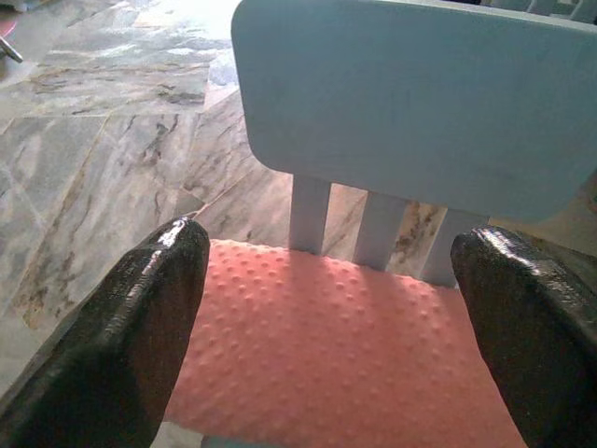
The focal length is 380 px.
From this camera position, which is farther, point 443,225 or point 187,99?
point 187,99

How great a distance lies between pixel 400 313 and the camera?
0.431 meters

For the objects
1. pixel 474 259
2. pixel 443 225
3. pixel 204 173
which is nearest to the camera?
pixel 474 259

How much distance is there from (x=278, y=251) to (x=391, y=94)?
0.825ft

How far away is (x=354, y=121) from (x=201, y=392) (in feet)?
1.075

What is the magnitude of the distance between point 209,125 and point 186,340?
119.4 cm

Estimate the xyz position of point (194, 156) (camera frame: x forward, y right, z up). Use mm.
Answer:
(1120, -316, 194)

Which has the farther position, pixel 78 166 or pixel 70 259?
pixel 78 166

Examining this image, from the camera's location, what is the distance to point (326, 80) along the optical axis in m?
0.368

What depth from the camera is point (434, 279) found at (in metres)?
0.486

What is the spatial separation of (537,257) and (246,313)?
1.283 ft

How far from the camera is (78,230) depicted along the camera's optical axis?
0.965 meters

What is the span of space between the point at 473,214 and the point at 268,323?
259 mm

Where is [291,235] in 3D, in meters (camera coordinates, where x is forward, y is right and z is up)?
(0.522, -0.013, -0.019)

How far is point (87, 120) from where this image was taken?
1216 millimetres

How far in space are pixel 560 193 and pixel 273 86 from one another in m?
0.305

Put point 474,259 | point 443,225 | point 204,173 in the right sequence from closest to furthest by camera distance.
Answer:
point 474,259, point 443,225, point 204,173

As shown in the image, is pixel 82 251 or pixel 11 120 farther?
pixel 11 120

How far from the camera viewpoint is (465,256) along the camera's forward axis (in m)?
0.096

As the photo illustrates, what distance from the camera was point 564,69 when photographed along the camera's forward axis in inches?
12.19

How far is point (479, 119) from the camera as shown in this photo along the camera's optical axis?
35.0cm

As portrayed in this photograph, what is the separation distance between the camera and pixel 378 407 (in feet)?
1.231

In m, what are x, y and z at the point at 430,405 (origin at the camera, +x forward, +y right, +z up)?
(0.377, 0.129, -0.183)
